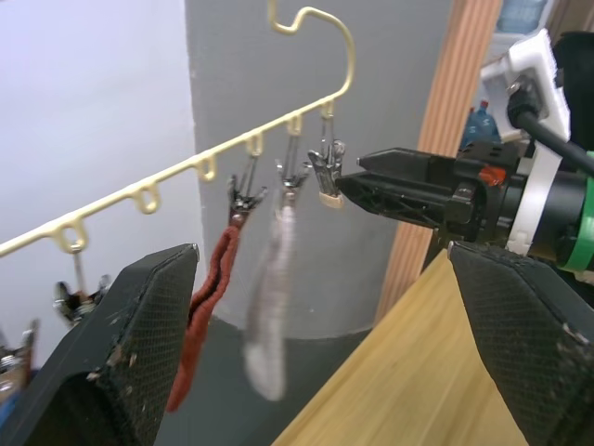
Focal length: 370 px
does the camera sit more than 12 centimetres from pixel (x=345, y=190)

Yes.

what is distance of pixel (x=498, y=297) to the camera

About 8.0 centimetres.

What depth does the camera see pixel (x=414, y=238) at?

About 47.8 centimetres.

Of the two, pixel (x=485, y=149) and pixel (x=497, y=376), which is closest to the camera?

Pixel (x=497, y=376).

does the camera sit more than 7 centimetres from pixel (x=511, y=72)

Yes.

